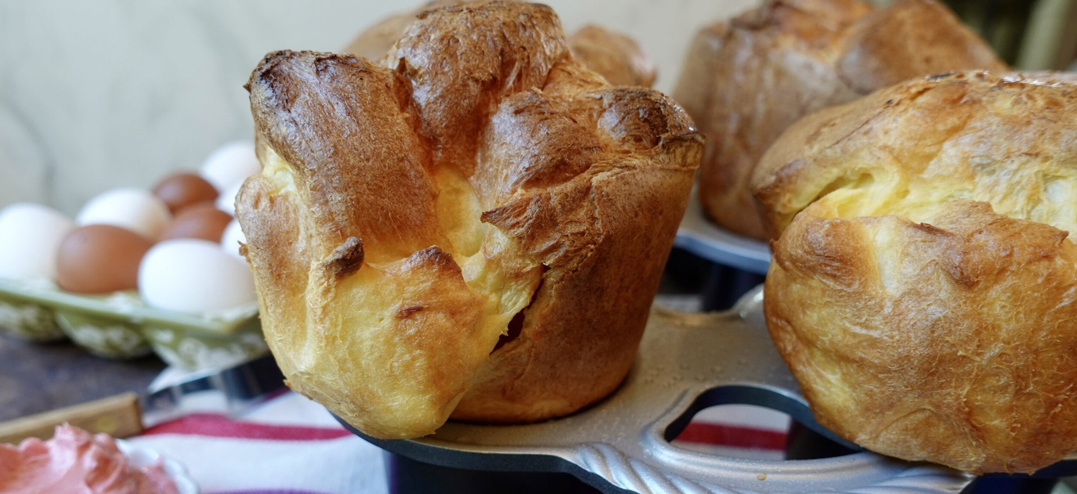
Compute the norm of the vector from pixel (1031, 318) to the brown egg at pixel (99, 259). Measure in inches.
Roughly 15.5 inches in a straight line.

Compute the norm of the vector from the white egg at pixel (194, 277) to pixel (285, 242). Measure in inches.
Roughly 6.4 inches in a straight line.

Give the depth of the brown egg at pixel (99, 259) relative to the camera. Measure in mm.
It's 411 millimeters away.

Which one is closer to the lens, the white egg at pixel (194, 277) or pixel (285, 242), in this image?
Pixel (285, 242).

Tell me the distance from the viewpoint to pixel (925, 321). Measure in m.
Estimated at 0.245 meters.

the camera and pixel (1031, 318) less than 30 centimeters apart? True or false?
True.

